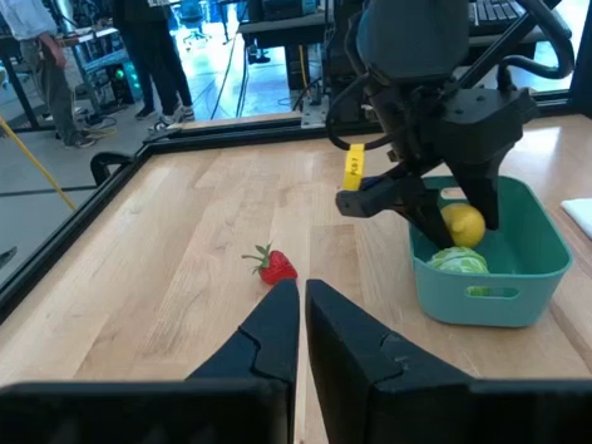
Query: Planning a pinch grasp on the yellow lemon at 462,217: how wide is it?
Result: 3.1 cm.
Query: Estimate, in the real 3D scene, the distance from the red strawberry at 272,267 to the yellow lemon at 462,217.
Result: 17.1 cm.
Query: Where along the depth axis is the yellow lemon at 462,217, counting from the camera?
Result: 35.1 cm.
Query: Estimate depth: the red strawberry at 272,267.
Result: 37.2 cm.
